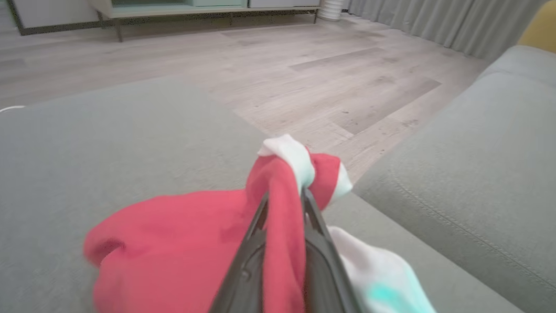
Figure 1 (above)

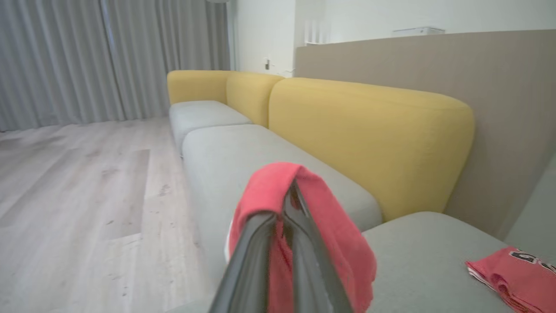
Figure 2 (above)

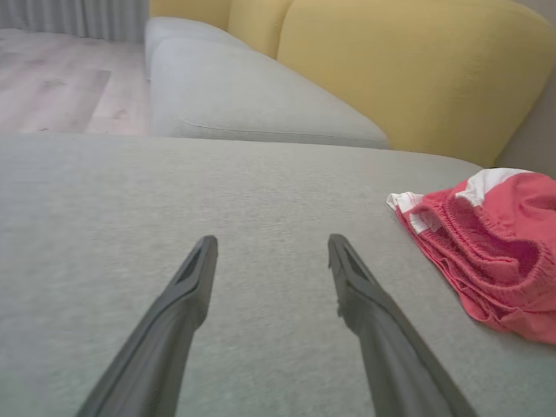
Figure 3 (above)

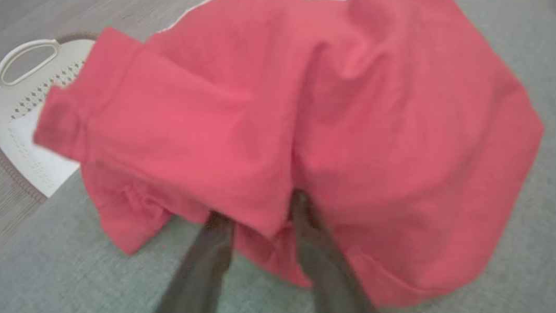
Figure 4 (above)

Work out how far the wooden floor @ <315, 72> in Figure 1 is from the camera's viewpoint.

5.6 feet

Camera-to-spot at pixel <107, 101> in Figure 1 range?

1.4 feet

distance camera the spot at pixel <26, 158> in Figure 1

1.0 feet

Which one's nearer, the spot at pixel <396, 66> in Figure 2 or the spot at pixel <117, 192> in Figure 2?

the spot at pixel <396, 66> in Figure 2

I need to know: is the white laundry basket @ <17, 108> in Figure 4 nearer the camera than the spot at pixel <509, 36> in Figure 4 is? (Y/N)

N

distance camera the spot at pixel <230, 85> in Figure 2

7.7 feet

